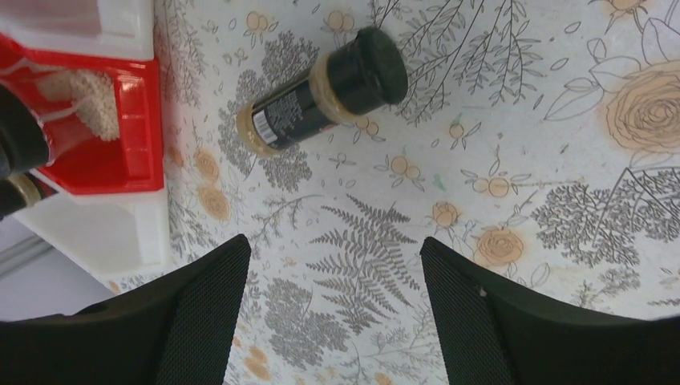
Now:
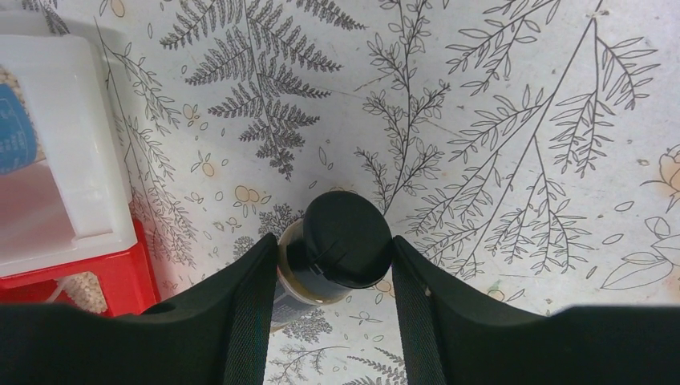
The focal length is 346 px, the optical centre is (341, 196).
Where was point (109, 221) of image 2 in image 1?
[133, 26]
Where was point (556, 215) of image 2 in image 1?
[516, 38]
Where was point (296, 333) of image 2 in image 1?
[279, 181]
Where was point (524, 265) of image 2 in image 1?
[484, 95]
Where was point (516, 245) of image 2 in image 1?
[480, 72]
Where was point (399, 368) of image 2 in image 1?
[365, 218]
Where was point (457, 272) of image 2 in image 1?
[427, 104]
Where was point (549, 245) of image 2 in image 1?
[507, 72]
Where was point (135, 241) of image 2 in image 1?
[152, 56]
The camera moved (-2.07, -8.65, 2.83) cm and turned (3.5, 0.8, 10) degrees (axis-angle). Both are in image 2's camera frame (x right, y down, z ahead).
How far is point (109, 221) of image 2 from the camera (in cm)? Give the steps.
Same point in image 1: (133, 26)
Lens distortion: small
Corrected for the turn = (133, 26) rotated by (-3.5, -0.8, -10) degrees = (107, 88)
Parallax in y = 88 − 221 = -133 px
Pixels from centre = 88 − 196 = -108 px
Depth = (focal length × move down − pixels from centre × move ahead) ÷ parallax = (346 × (-8.65) − (-108) × 2.83) ÷ (-133) = (-2992.9 − (-305.64)) ÷ (-133) = -2687.26 ÷ (-133) = 20.2 cm
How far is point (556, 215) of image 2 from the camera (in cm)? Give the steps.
Same point in image 1: (516, 38)
Lens distortion: small
Corrected for the turn = (516, 38) rotated by (-3.5, -0.8, -10) degrees = (478, 37)
Parallax in y = 37 − 215 = -178 px
Pixels from centre = 37 − 196 = -159 px
Depth = (focal length × move down − pixels from centre × move ahead) ÷ parallax = (346 × (-8.65) − (-159) × 2.83) ÷ (-178) = (-2992.9 − (-449.97)) ÷ (-178) = -2542.93 ÷ (-178) = 14.3 cm
